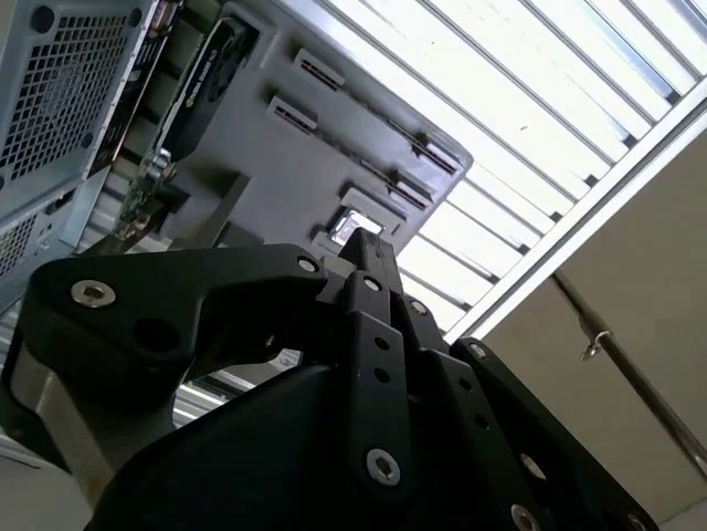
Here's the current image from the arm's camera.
more distant of the point at (98,457) / the point at (381,250): The point at (381,250)
the point at (693,200) distance from lens: 42.7 in
the point at (388,440) camera depth: 2.7 in
true distance the point at (381,250) to the point at (388,440): 3.8 in
the point at (65,444) or the point at (187,77) in front: The point at (65,444)
direct distance the point at (161,56)–the point at (98,457): 12.8 in
